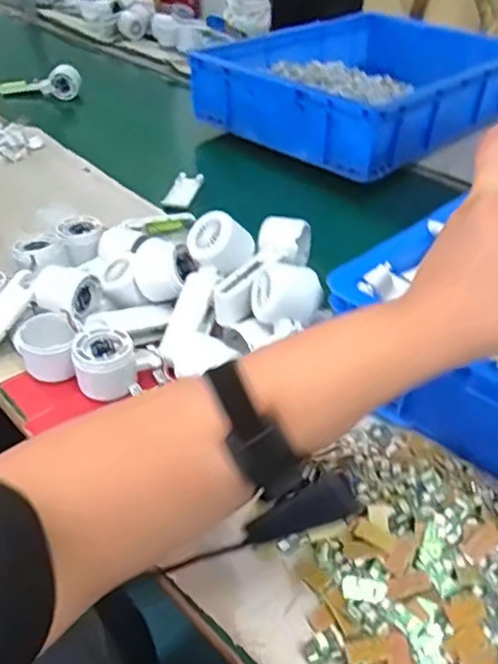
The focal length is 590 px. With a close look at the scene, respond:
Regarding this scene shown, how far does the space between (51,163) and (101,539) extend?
822 mm

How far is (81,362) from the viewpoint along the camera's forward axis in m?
0.550

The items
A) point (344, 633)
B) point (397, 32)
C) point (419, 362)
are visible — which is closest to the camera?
point (419, 362)

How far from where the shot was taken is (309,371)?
13.21 inches

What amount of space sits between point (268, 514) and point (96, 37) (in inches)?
59.98

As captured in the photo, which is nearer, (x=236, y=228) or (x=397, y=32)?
(x=236, y=228)

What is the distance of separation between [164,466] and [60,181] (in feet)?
2.457

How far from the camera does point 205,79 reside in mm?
1049

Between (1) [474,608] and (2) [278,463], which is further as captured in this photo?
(1) [474,608]

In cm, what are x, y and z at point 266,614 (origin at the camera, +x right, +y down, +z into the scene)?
(1.2, 19.9, 40.2)

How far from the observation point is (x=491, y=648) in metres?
0.381

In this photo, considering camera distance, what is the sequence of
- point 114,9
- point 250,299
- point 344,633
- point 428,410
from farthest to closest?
point 114,9, point 250,299, point 428,410, point 344,633

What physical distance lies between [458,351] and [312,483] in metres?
0.115

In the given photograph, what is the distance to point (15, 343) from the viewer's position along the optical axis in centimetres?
60.3

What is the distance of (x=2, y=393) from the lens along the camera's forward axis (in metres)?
0.602

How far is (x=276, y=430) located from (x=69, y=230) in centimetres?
49.6

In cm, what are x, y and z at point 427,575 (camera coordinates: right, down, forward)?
(12.9, 17.6, 41.2)

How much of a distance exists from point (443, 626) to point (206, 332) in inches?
13.45

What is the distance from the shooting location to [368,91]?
3.441ft

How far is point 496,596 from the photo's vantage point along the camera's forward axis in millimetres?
410

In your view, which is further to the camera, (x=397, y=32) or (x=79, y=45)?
(x=79, y=45)

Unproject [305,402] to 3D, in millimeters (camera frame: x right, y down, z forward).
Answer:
(32, 41, 333)

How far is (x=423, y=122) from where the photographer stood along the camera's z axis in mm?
984
